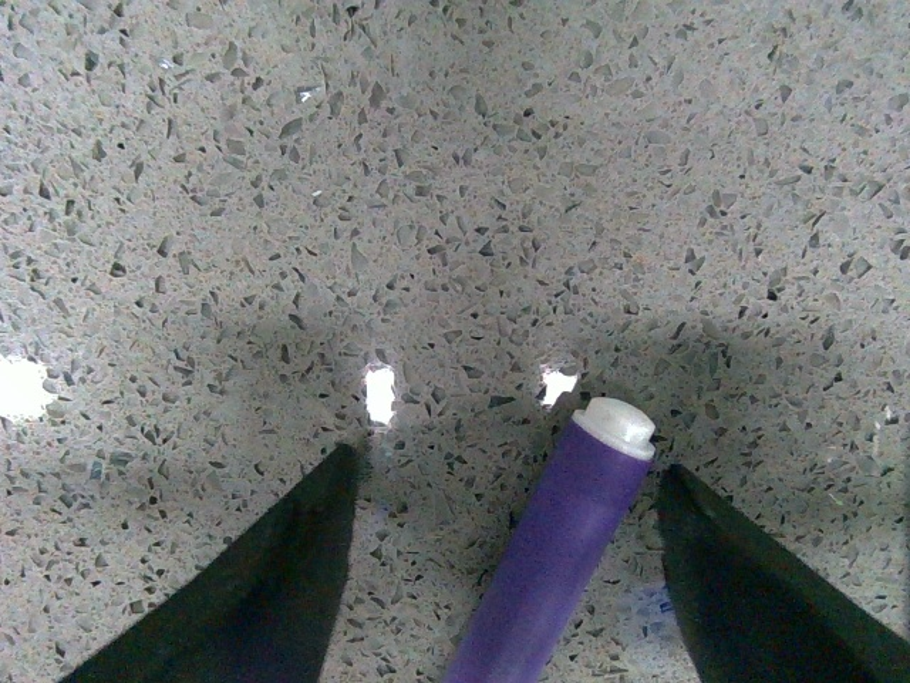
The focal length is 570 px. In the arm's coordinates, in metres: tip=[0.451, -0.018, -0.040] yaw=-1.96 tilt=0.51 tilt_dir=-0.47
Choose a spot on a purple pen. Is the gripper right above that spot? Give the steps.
Purple pen: pixel (599, 466)
Where the gripper would land: (502, 466)
Offset right in the picture ≈ 0.014 m
Offset up in the picture ≈ 0.003 m
Picture right, in the arm's axes = (cos(yaw), sin(yaw)) = (cos(-1.96), sin(-1.96)) = (-0.379, -0.925)
Picture up, in the arm's axes = (-sin(yaw), cos(yaw)) = (0.925, -0.379)
Move = offset right × picture right + offset up × picture up = 0.014 × (-0.379, -0.925) + 0.003 × (0.925, -0.379) = (-0.003, -0.014) m
New position = tip + move = (0.451, -0.018) + (-0.003, -0.014) = (0.448, -0.032) m
Length of the move = √((-0.003)² + (-0.014)²) = 0.014 m
Lined up (within 0.02 m)? 0.014 < 0.02, so yes
